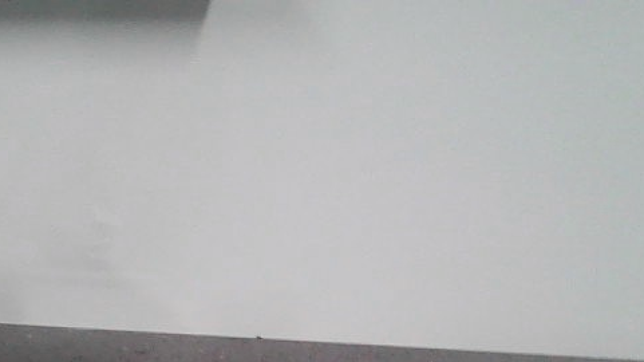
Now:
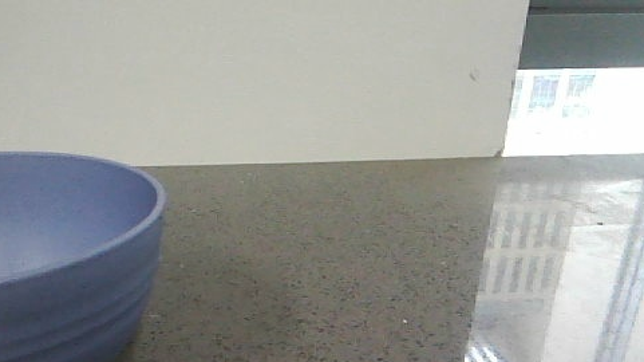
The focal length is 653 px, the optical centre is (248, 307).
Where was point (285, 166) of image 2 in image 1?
[469, 356]
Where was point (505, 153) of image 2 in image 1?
out of view
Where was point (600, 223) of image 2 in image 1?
out of view
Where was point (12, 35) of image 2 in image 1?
[223, 225]
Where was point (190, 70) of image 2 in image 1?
[380, 258]
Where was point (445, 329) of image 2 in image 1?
out of view
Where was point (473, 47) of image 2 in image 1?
out of view
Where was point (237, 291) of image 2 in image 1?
out of view
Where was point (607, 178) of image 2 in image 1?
out of view
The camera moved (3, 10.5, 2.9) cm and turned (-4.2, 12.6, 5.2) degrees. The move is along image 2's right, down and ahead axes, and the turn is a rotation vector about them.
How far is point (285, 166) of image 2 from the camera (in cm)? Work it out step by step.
Match in image 1: (469, 356)
Lens distortion: small
Corrected for the turn = (469, 356) rotated by (4.2, -12.6, -5.2) degrees = (319, 294)
Parallax in y = 294 - 166 = 128 px
Pixels from centre = 294 - 307 = -13 px
Depth = (focal length * move down - pixels from centre * move ahead) / parallax = (653 * 10.5 - (-13) * 2.9) / 128 = (6856.5 - (-37.7)) / 128 = 6894.2 / 128 = 53.9 cm
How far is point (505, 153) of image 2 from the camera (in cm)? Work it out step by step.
Match in image 1: out of view, so can't triangulate
Depth by eye ≈ 59.2 cm
